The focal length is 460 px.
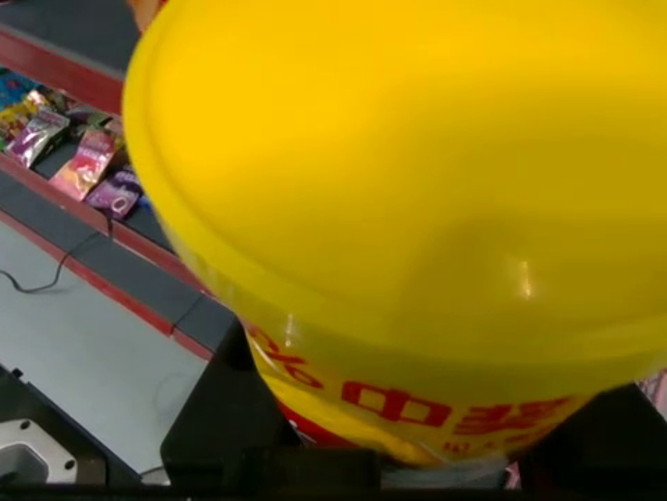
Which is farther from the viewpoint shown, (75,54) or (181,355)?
(181,355)

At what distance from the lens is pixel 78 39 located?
0.516 metres

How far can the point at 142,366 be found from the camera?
4.168ft

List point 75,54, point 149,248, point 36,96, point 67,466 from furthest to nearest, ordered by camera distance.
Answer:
point 36,96
point 149,248
point 75,54
point 67,466

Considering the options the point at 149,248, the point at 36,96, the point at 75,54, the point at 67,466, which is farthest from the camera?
the point at 36,96

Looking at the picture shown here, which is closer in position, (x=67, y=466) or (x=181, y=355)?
(x=67, y=466)

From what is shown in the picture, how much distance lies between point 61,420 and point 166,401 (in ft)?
2.829

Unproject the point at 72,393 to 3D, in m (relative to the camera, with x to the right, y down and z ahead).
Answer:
(-0.701, 0.385, 1.268)

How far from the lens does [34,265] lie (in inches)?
58.64

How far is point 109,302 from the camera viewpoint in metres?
1.383

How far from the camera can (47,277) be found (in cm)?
145.7

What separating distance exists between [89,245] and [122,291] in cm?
21.2

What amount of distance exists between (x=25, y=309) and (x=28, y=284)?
0.080m

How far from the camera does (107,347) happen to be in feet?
4.316

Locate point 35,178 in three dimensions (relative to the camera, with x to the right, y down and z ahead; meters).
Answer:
(-0.635, -0.153, 1.009)

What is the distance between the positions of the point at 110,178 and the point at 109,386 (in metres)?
0.608

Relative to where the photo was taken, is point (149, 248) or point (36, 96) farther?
point (36, 96)

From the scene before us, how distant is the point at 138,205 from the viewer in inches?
36.49

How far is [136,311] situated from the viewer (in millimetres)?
1308

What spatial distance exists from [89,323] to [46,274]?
25.0cm

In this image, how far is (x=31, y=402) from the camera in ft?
1.386

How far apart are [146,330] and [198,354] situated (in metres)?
0.202

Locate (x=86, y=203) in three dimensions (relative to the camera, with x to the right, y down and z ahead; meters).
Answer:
(-0.496, -0.094, 0.947)
